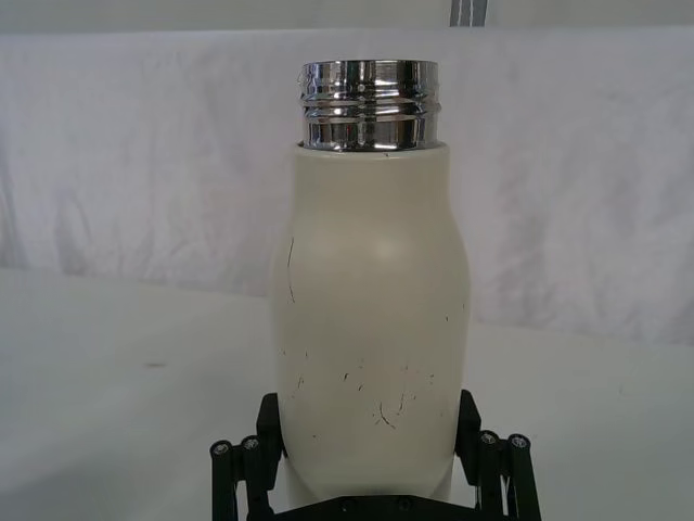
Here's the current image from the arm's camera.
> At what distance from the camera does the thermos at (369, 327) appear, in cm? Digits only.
11.9
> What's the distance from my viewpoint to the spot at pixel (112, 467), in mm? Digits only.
265
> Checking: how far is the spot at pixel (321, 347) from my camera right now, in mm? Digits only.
124
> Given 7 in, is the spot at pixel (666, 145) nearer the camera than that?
nope
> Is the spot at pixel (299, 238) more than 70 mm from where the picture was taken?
yep
